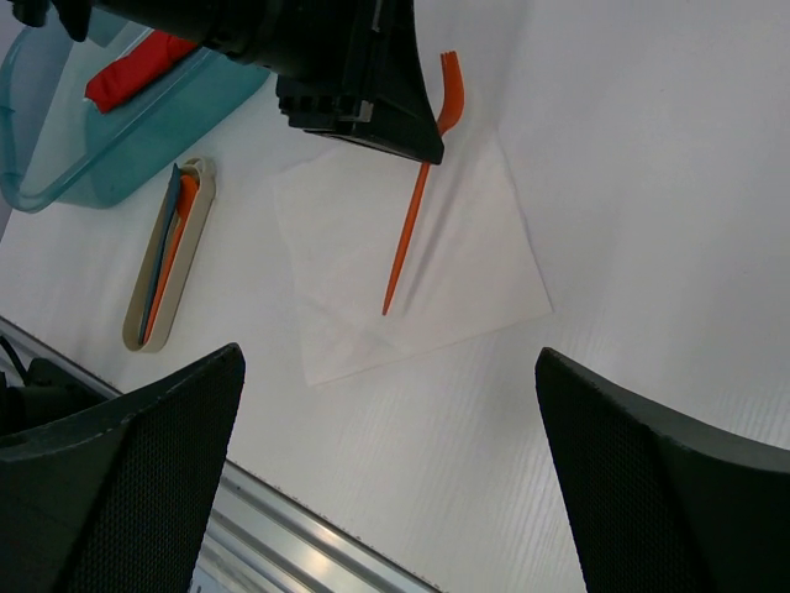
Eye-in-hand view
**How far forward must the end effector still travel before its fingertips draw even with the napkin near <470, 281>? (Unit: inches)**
About 5.9 in.

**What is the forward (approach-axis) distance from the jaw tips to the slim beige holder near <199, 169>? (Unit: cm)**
About 32.5 cm.

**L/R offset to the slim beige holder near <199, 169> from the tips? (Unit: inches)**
Left: 7.8 in.

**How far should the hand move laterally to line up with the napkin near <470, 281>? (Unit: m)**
Right: 0.055 m.

